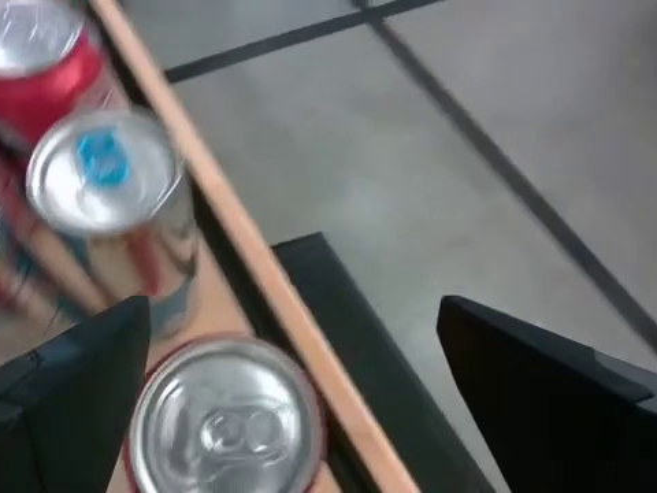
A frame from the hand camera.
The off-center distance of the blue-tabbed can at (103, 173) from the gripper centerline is 0.065 meters to the left.
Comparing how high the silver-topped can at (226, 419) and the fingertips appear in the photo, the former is lower.
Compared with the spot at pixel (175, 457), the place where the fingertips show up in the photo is higher.
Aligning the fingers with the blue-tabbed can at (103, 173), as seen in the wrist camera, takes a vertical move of 0.024 meters up.
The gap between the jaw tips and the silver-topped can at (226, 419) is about 0.042 meters.
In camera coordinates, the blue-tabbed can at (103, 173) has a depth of 0.151 meters.
